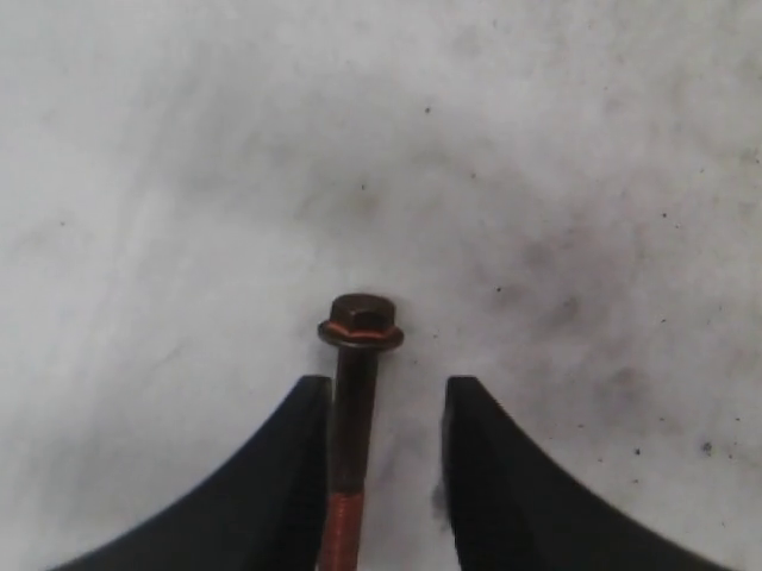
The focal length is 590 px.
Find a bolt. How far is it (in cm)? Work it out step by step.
Position in the image: (358, 394)
Endpoints: (359, 540), (360, 294)
Size in pixels = √((360 − 359)² + (540 − 294)²) = 246 px
Real size ≈ 6.0 cm
Distance = focal length × real size / size in pixels = 590 × 6.0 / 246 = 14.4 cm
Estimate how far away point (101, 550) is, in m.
0.061
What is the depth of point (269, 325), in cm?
13.8
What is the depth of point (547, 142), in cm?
14.4
